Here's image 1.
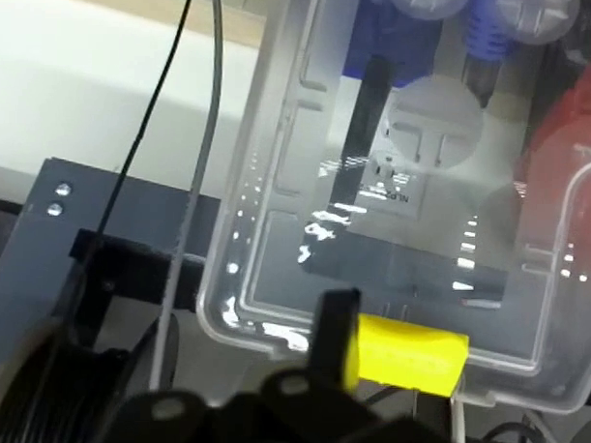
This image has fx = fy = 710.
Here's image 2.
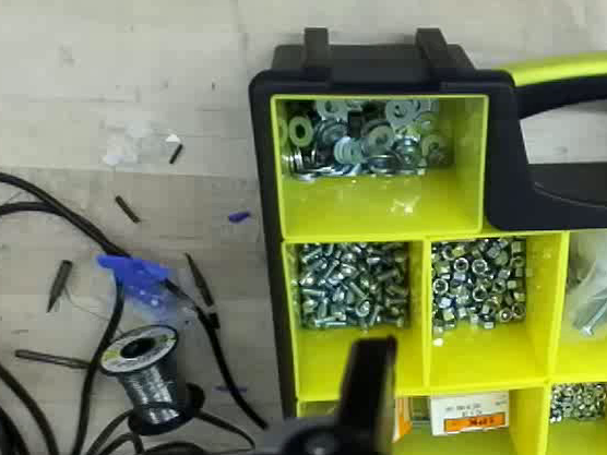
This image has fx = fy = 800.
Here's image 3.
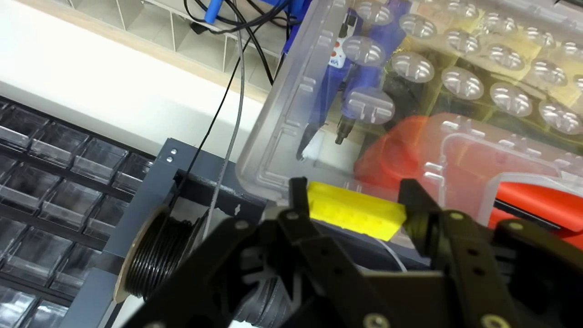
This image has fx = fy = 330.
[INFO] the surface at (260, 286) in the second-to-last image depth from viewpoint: 580 mm
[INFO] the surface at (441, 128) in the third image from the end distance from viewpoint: 262 mm
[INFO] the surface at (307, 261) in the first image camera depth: 256 mm
